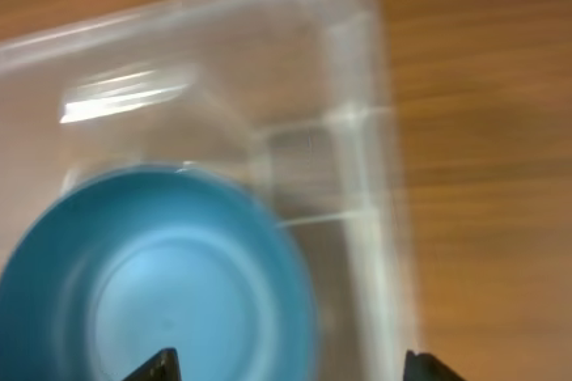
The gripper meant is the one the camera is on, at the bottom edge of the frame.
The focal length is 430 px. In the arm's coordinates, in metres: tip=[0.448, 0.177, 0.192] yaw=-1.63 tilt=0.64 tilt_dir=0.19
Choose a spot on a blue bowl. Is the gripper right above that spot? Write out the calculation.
Blue bowl: at (151, 305)
Spot straight below the gripper: (359, 320)
Gap right in the picture ≈ -0.152 m
Gap up in the picture ≈ 0.008 m
Picture right, in the arm's axes = (cos(yaw), sin(yaw)) = (cos(-1.63), sin(-1.63)) = (-0.059, -0.998)
Picture up, in the arm's axes = (-sin(yaw), cos(yaw)) = (0.998, -0.059)
Move = gap right · picture right + gap up · picture up = -0.152 · (-0.059, -0.998) + 0.008 · (0.998, -0.059) = (0.017, 0.151) m
New position = tip + move = (0.448, 0.177) + (0.017, 0.151) = (0.465, 0.328) m
Distance to move = √(0.017² + 0.151²) = 0.152 m
Lined up (within 0.02 m)? 0.152 ≥ 0.02, so no
